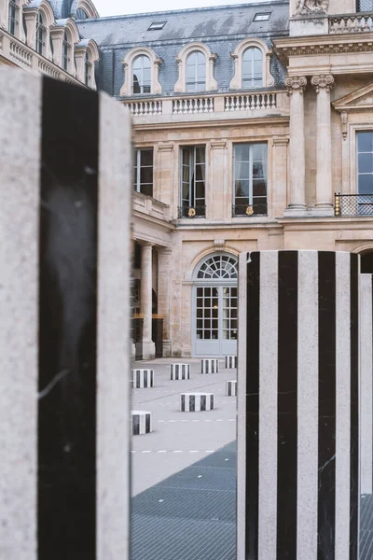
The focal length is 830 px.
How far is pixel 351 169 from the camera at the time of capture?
2659cm

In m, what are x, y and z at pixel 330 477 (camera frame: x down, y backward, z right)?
(0.81, -3.43, 0.59)

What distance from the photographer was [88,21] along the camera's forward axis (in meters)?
33.9

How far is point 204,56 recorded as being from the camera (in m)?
30.1

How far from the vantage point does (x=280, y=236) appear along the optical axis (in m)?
27.7

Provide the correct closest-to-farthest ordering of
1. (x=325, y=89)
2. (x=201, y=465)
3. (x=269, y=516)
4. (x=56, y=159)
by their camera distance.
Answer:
1. (x=56, y=159)
2. (x=269, y=516)
3. (x=201, y=465)
4. (x=325, y=89)

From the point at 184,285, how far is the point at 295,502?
2513cm

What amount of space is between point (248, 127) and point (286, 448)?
25.6 m

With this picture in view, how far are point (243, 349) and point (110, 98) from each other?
2118 millimetres

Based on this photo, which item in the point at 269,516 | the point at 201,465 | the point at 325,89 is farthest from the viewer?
the point at 325,89

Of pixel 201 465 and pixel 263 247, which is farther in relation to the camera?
pixel 263 247

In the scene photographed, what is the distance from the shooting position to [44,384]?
1.46 metres

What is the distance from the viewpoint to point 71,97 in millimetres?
1487

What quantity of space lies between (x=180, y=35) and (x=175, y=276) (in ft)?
31.9

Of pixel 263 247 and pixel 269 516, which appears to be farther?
pixel 263 247

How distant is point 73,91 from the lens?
4.87ft

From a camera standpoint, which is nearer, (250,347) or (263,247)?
(250,347)

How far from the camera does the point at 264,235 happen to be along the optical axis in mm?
28016

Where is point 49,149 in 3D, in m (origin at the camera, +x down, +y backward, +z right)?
(-0.23, -1.47, -0.24)

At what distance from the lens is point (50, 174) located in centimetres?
147

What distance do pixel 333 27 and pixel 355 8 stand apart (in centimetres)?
154

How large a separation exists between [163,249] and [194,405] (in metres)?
17.2

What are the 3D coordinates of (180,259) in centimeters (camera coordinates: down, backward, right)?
(-69, -2875, -21)
